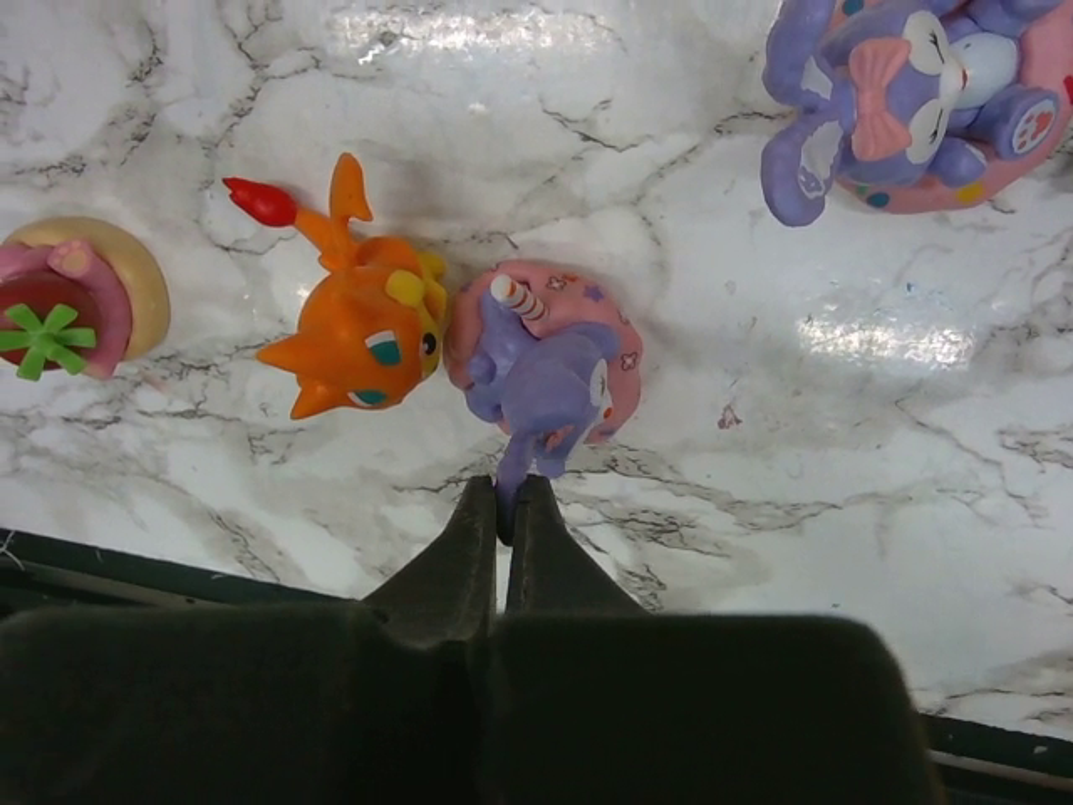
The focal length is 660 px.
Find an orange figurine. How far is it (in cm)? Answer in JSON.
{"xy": [352, 326], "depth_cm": 16.5}
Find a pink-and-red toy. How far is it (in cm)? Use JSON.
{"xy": [57, 311], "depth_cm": 19.6}
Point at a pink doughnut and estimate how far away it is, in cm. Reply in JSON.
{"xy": [601, 306], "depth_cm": 19.0}
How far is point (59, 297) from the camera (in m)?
0.20
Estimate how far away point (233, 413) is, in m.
0.26
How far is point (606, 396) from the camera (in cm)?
17.6
